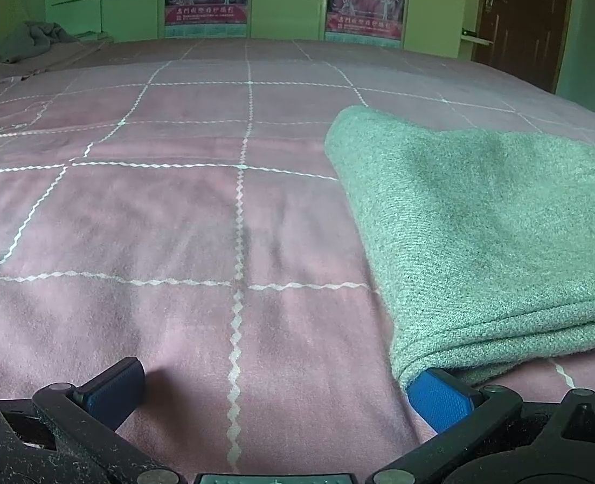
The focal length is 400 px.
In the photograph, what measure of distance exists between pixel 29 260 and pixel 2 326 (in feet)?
0.203

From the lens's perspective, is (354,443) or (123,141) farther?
(123,141)

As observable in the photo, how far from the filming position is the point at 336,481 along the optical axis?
61 mm

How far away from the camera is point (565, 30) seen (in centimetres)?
235.1

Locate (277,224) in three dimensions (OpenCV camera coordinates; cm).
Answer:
(-1.3, -1.2, 26.8)

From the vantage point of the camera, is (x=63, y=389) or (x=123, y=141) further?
(x=123, y=141)

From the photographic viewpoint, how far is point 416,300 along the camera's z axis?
169 millimetres

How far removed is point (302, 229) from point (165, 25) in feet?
6.145

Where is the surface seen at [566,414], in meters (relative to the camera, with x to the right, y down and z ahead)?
(0.062, 0.038, 0.073)

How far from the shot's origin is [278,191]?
0.307 meters

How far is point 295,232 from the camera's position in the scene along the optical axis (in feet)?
0.854

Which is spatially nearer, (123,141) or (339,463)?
(339,463)

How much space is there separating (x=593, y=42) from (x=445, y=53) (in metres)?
1.471

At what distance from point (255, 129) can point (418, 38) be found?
1870 mm

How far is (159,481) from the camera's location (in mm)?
58

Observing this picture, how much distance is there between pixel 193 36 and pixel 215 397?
6.457 feet

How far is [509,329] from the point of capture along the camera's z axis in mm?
149

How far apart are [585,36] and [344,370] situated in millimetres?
3397

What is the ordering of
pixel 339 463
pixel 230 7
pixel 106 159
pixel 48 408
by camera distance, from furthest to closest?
1. pixel 230 7
2. pixel 106 159
3. pixel 339 463
4. pixel 48 408

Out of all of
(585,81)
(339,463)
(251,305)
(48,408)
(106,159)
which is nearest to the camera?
(48,408)

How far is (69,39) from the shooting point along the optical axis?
3.682 feet

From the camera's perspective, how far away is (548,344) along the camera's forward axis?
15.6cm

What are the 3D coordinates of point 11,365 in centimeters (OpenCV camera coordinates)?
(-13.1, 5.5, 14.7)
